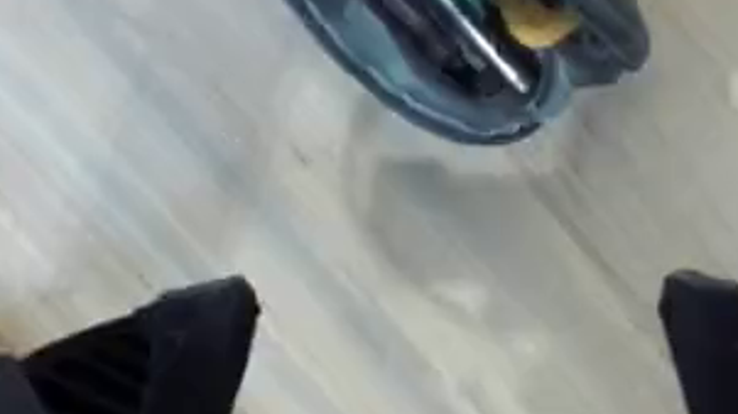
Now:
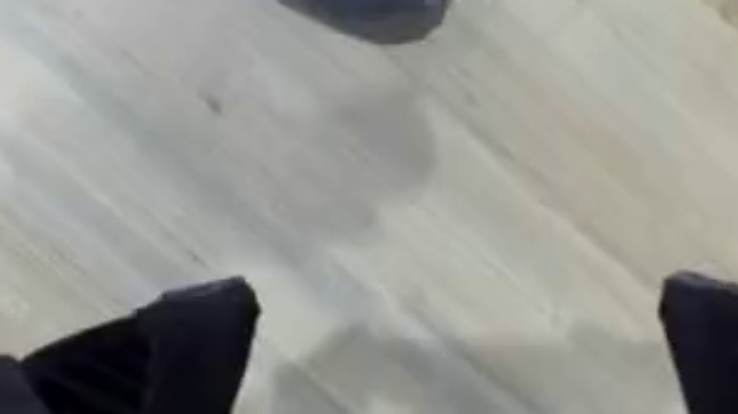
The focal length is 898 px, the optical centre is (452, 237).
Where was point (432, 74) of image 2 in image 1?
[540, 164]
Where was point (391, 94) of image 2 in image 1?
[490, 178]
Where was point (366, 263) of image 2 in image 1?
[432, 342]
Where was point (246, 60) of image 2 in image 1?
[340, 114]
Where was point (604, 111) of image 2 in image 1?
[726, 239]
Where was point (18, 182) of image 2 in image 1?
[102, 199]
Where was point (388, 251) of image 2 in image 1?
[456, 335]
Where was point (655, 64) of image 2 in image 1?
out of view
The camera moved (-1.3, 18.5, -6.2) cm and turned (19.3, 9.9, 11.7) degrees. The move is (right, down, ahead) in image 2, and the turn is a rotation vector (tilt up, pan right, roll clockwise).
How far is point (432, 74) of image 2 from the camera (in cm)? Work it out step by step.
Match in image 1: (540, 164)
Lens distortion: small
With the camera's turn undone = (540, 164) rotated by (-19.3, -9.9, -11.7) degrees = (399, 469)
Parallax in y = 469 - 74 = 395 px
Pixels from centre = 469 - 237 = 232 px
Depth = (focal length * move down - pixels from centre * move ahead) / parallax = (898 * 18.5 - 232 * (-6.2)) / 395 = (16613 - (-1438.4)) / 395 = 18051.4 / 395 = 45.7 cm
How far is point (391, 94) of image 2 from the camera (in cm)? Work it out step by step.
Match in image 1: (490, 178)
Lens distortion: small
With the camera's turn undone = (490, 178) rotated by (-19.3, -9.9, -11.7) degrees = (351, 496)
Parallax in y = 496 - 94 = 402 px
Pixels from centre = 496 - 237 = 259 px
Depth = (focal length * move down - pixels from centre * move ahead) / parallax = (898 * 18.5 - 259 * (-6.2)) / 402 = (16613 - (-1605.8)) / 402 = 18218.8 / 402 = 45.3 cm
